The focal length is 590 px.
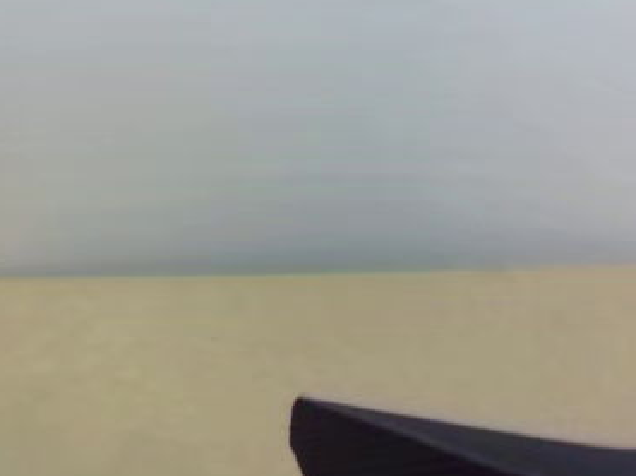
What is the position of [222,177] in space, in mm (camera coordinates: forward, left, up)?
(570, 92, 59)

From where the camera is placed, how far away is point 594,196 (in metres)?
0.721

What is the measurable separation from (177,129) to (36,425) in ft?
1.102

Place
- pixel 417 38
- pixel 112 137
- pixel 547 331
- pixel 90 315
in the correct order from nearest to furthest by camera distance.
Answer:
pixel 90 315, pixel 547 331, pixel 112 137, pixel 417 38

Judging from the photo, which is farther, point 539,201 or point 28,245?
point 539,201

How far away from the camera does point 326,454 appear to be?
9.7 centimetres

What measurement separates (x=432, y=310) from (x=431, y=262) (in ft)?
0.645

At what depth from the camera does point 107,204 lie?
0.543 m

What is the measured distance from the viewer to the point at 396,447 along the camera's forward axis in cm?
8.1

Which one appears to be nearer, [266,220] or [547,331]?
[547,331]

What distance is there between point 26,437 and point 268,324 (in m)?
0.201

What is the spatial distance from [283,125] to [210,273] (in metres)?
0.165

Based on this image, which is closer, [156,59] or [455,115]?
[156,59]

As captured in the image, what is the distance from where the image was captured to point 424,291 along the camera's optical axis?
51.6cm

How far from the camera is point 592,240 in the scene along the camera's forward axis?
0.739 meters

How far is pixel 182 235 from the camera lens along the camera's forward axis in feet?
1.883

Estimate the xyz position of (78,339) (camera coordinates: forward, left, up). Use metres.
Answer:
(0.372, 0.160, -0.070)

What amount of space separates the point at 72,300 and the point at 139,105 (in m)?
0.202

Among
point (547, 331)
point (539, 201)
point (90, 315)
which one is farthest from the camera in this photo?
point (539, 201)

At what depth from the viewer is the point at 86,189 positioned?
53.2 centimetres

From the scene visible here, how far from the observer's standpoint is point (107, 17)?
1.623 ft

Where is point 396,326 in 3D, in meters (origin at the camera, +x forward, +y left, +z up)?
(0.446, -0.062, -0.065)

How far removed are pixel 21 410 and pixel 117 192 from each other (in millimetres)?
293
